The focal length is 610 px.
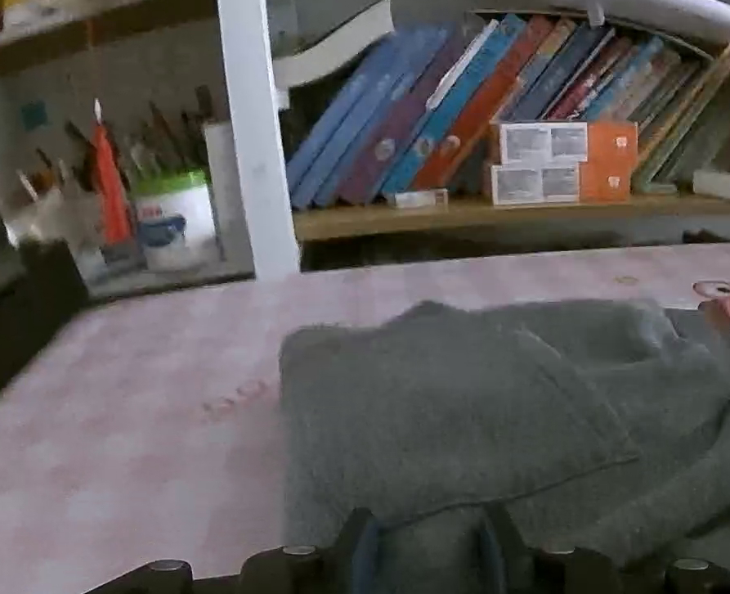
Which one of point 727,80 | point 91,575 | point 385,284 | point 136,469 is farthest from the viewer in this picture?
point 727,80

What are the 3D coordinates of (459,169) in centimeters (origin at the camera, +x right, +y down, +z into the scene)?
(9.4, -13.1, 60.8)

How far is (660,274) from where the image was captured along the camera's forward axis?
0.465m

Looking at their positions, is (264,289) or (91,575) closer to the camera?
(91,575)

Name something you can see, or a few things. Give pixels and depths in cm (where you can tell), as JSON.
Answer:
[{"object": "pink cartoon-print table cover", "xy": [102, 451], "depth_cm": 30.1}, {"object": "white shelf post", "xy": [250, 56], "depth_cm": 49.4}, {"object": "grey knit garment", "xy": [478, 417]}, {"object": "bookshelf", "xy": [553, 217], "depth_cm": 56.4}]

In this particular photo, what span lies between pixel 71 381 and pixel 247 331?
13.4 cm

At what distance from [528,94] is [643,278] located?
0.244 metres

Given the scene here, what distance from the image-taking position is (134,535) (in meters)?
0.232

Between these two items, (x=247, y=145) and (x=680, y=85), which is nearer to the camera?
(x=247, y=145)

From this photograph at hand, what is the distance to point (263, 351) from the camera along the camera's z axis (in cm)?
40.0

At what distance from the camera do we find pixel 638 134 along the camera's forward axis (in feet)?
1.991

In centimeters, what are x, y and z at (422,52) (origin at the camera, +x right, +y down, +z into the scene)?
(5.2, -24.9, 58.3)

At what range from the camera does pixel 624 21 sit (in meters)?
0.554

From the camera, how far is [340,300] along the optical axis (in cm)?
47.7

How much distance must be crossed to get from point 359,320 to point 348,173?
0.757 ft

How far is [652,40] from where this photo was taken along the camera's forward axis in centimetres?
56.1

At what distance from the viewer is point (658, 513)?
144 millimetres

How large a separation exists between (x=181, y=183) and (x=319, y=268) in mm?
167
